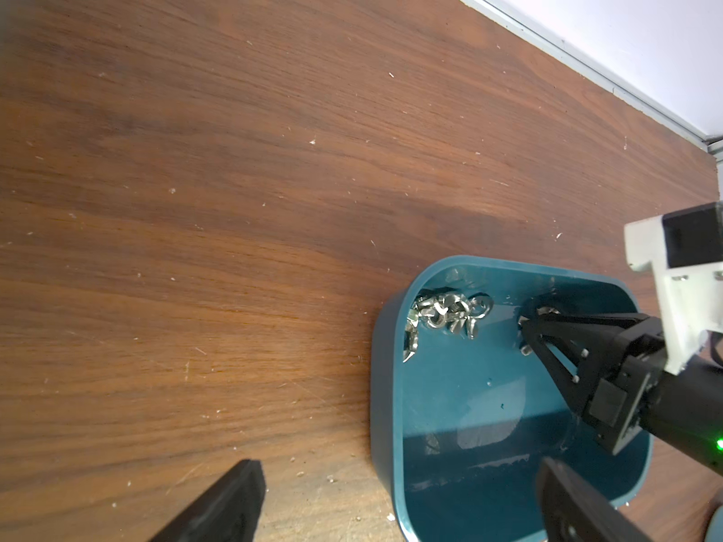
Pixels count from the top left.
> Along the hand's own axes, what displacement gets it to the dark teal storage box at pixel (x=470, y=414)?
0.060m right / 0.109m down / 0.121m forward.
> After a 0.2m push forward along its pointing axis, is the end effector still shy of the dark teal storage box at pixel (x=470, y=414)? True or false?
False.
